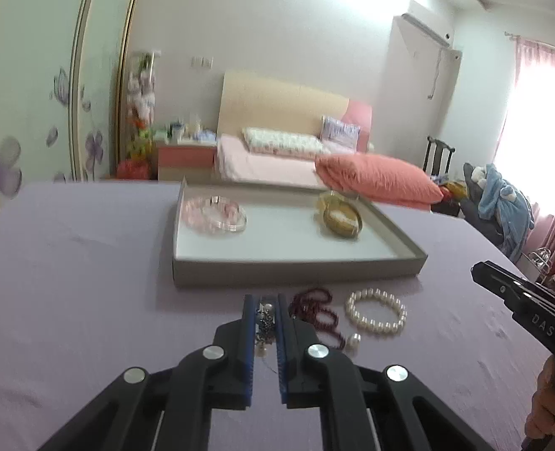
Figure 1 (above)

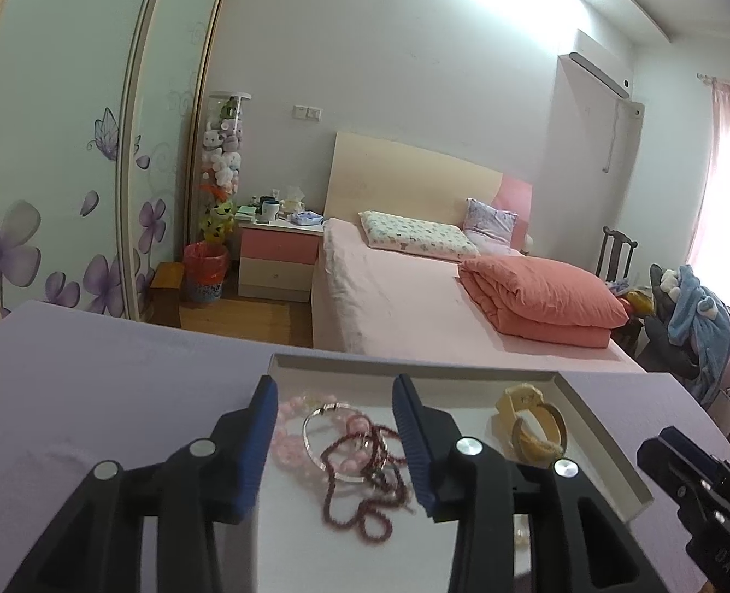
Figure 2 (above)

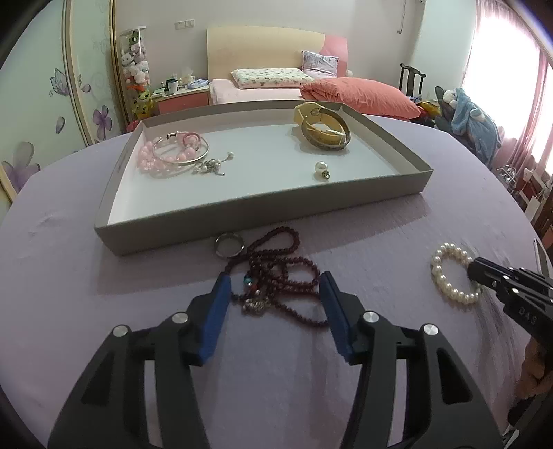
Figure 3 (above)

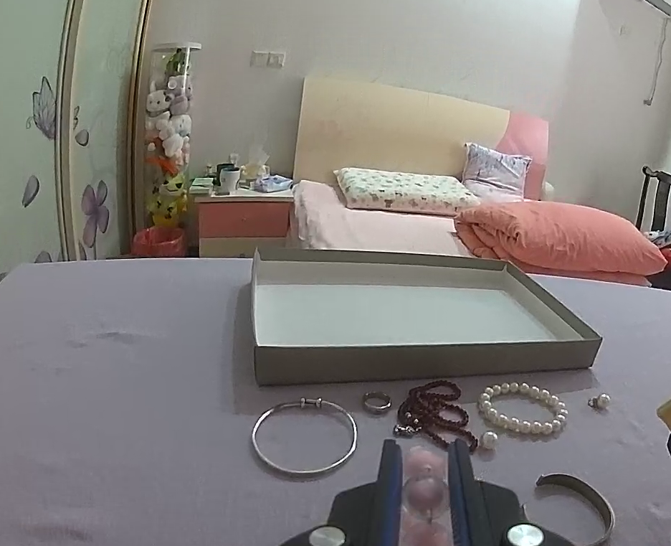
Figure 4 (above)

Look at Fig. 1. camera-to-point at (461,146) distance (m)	2.3
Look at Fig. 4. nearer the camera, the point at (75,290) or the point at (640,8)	point at (75,290)
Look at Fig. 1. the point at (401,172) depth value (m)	1.4
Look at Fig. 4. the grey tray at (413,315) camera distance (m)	0.5
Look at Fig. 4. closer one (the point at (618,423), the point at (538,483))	point at (538,483)
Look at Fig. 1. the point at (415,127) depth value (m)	2.6
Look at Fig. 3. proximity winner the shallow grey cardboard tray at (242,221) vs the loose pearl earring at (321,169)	shallow grey cardboard tray
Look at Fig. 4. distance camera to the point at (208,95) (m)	2.1
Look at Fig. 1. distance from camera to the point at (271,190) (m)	0.4
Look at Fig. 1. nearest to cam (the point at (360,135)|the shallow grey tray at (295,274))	shallow grey tray at (295,274)
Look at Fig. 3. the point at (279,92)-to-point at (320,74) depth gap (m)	0.3
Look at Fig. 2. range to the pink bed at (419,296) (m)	1.3
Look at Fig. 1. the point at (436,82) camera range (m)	2.4
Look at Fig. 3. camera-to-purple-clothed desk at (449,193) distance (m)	0.2
